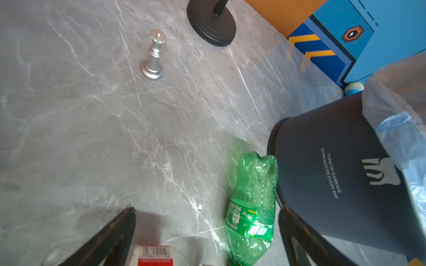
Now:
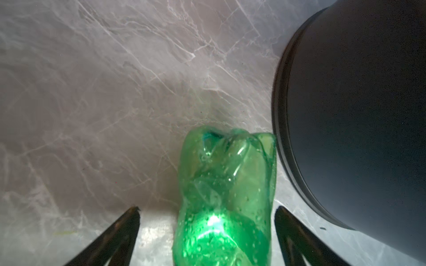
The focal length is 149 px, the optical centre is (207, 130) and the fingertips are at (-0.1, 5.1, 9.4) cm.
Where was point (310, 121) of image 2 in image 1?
[285, 162]
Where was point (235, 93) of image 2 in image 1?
[252, 143]
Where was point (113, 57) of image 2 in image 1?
[207, 114]
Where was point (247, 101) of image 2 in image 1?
[257, 148]
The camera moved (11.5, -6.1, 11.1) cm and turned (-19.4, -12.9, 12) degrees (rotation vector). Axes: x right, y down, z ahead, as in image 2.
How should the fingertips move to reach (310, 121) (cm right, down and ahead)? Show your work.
Same point in image 1: (285, 162)
Lens distortion: small, but non-square pixels can throw off triangulation
Estimated depth ≈ 11.3 cm
Right of the camera = (x − centre x) × depth ÷ focal length = (310 − 207) × 11.3 ÷ 149 = 7.8 cm
Down from the camera = (y − centre y) × depth ÷ focal length = (121 − 130) × 11.3 ÷ 149 = -0.7 cm
Offset = (right, down, depth) − fingertips = (7.8, -0.7, 11.3) − (-0.1, 5.1, 9.4) = (7.9, -5.8, 1.9) cm
Between the fingers? no
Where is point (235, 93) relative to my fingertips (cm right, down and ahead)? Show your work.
Same point in image 1: (252, 143)
Lens distortion: small
With the camera's turn undone = (252, 143) rotated by (19.4, 12.9, -12) degrees = (291, 75)
Shift in x = 291 − 235 = 56 px
Pixels from centre = 291 − 207 = 84 px
Depth = (focal length × move right − pixels from centre × move ahead) ÷ shift = (149 × 11.5 − 84 × 11.1) ÷ 56 = (1713.5 − 932.4) ÷ 56 = 781.1 ÷ 56 = 13.9 cm
Right of the camera ≈ 2.6 cm
Down from the camera ≈ -3.2 cm
Offset = (right, down, depth) − fingertips = (2.6, -3.2, 13.9) − (-0.1, 5.1, 9.4) = (2.7, -8.3, 4.5) cm
Between the fingers? no
